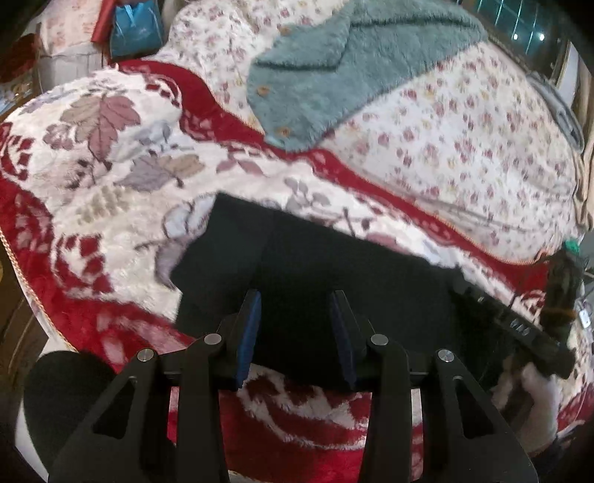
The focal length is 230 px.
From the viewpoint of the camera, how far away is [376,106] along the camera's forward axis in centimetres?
40.4

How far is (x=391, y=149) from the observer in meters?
0.420

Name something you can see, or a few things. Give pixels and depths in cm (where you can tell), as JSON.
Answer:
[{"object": "blue bag", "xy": [136, 26]}, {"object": "pink-flowered sheet", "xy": [463, 148], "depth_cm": 39.4}, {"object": "teal fleece garment", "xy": [353, 70], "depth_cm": 37.6}, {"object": "black pants", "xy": [316, 268], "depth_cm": 17.3}]

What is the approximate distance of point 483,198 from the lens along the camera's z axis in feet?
1.316

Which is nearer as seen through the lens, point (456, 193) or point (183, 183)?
point (183, 183)

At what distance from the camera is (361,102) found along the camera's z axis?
0.388 metres

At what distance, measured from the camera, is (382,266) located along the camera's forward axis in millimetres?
187

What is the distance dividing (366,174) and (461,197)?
234mm

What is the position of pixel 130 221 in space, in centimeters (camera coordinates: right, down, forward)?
(-17.1, -2.3, 19.4)

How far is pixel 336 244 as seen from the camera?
0.187m

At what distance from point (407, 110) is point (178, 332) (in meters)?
0.547

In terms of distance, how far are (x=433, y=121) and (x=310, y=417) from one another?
56.5 cm

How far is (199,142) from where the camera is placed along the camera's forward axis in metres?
0.368

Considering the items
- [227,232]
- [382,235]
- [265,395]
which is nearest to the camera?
[265,395]

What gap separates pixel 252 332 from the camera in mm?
95

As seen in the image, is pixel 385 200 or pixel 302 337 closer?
pixel 302 337

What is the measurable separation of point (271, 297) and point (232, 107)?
47.6 cm

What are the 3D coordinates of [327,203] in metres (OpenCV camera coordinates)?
(0.046, -0.054, 0.302)
